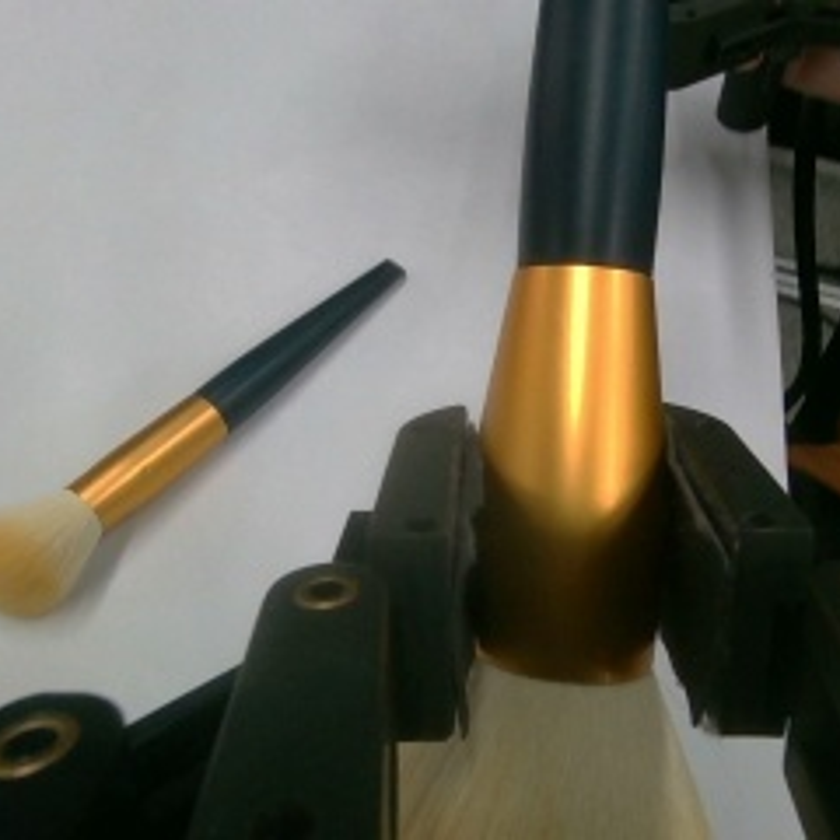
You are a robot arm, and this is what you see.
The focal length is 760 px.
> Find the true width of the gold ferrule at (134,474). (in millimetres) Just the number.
16
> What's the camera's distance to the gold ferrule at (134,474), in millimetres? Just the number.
214
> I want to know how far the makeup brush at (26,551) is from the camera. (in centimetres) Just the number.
19.1
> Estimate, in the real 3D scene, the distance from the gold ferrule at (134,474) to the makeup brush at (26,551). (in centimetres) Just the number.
3.4
